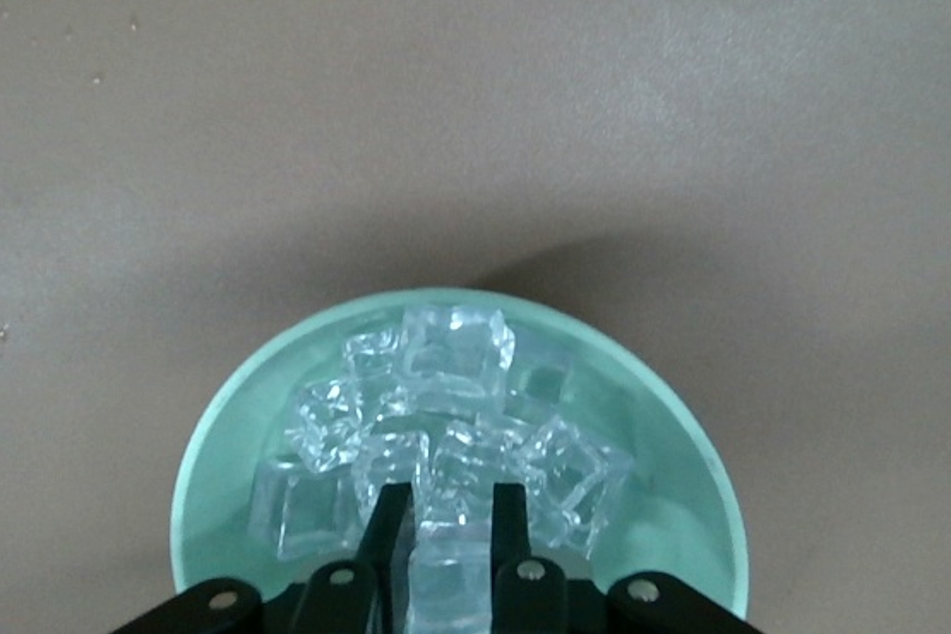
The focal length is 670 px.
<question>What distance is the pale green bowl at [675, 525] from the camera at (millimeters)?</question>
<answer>168 millimeters</answer>
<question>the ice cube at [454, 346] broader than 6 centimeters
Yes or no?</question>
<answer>no</answer>
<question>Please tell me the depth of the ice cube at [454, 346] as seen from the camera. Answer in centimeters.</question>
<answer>16.5 centimeters</answer>
